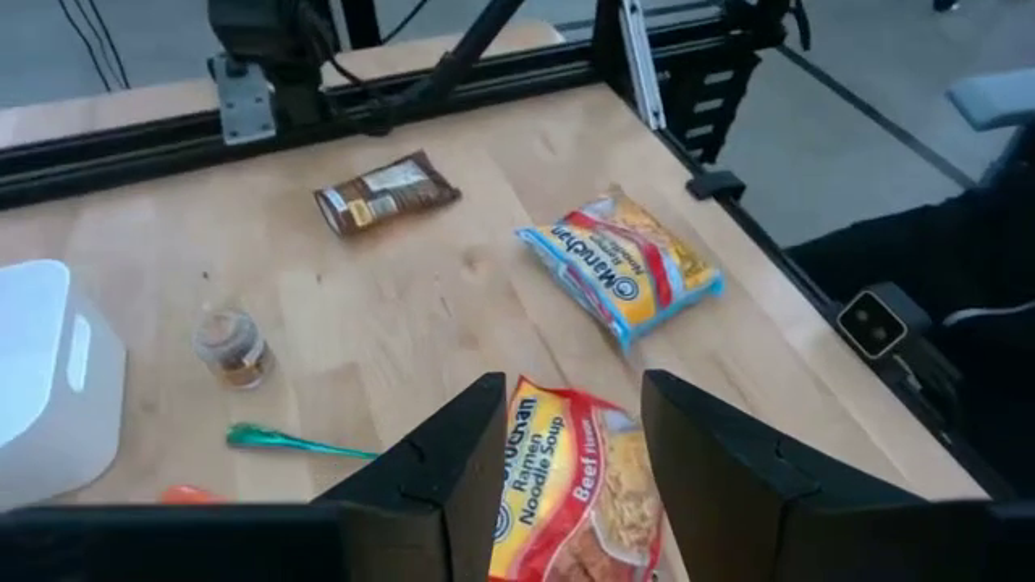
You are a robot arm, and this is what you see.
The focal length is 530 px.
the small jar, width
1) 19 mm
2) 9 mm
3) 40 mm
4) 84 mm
3) 40 mm
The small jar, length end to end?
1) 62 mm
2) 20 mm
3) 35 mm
1) 62 mm
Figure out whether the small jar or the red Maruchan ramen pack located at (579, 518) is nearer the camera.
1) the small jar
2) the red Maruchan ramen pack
2) the red Maruchan ramen pack
